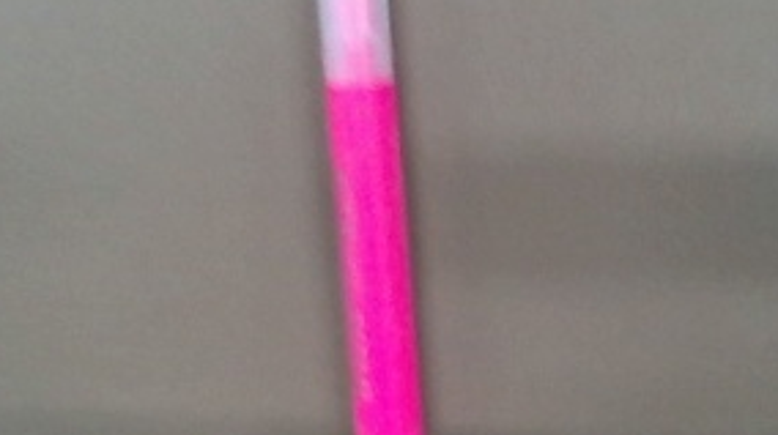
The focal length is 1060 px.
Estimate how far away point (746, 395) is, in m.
0.254
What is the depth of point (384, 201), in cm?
24.0
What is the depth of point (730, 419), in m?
0.255
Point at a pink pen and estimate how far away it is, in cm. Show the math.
Pixel: (373, 214)
Edge pixels: (335, 205), (406, 198)
Size in pixels = √((406 - 335)² + (205 - 198)²) = 71 px
True size ≈ 1.6 cm
Depth = focal length · true size / size in pixels = 1060 · 1.6 / 71 = 23.9 cm
